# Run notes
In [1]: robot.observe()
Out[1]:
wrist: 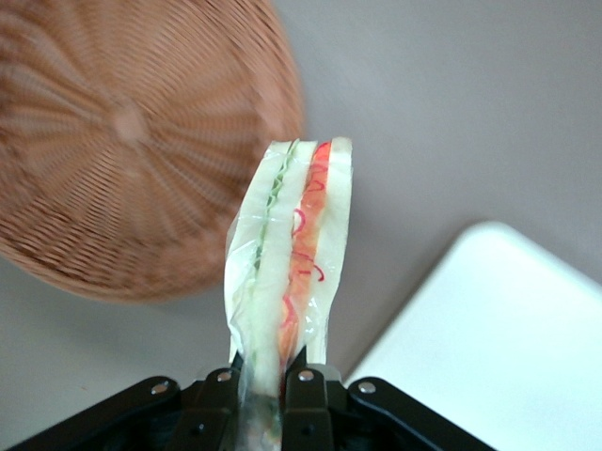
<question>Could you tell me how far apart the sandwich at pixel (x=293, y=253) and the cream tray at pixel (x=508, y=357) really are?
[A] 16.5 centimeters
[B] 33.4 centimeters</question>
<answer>B</answer>
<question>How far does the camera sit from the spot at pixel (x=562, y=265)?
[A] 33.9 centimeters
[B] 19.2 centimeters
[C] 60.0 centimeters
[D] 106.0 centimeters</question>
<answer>A</answer>
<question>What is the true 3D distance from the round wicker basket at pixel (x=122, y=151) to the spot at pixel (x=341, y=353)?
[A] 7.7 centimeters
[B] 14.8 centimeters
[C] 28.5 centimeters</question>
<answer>C</answer>
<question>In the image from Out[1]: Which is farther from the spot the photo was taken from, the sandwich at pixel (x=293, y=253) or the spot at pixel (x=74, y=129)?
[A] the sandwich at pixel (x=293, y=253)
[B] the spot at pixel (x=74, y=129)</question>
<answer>B</answer>
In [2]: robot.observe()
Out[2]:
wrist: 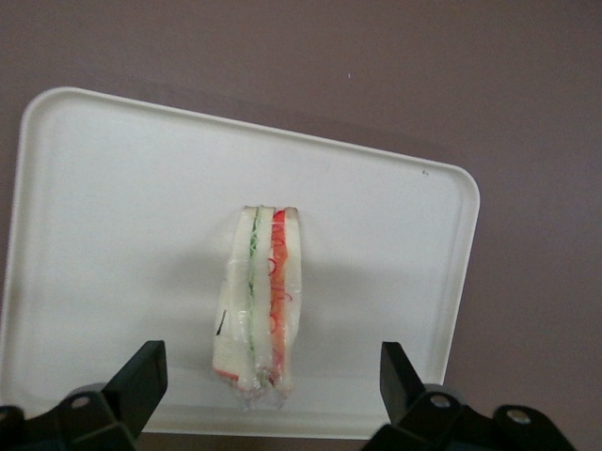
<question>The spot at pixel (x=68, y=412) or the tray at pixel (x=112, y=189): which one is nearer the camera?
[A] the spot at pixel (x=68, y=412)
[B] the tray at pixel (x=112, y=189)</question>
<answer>A</answer>
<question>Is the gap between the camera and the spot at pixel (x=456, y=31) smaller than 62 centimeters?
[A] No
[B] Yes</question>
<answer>B</answer>
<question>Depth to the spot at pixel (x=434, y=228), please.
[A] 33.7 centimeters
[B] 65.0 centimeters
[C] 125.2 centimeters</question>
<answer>A</answer>
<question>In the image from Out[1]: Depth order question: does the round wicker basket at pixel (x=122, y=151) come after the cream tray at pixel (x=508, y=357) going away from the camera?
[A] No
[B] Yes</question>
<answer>A</answer>
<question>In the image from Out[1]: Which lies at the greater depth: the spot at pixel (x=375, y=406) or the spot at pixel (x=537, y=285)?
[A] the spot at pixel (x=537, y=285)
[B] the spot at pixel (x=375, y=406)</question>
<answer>A</answer>
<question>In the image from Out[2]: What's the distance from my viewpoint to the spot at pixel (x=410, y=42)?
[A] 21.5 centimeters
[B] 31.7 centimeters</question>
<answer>B</answer>
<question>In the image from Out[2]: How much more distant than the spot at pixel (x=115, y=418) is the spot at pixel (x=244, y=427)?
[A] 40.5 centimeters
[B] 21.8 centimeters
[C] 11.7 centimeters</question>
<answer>B</answer>
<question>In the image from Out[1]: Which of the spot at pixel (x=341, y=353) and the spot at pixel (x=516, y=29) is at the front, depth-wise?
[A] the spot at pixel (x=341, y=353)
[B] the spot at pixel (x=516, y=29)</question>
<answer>B</answer>
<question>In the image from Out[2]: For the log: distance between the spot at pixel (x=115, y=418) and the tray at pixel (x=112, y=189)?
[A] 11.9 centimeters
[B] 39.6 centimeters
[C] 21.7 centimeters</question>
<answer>C</answer>
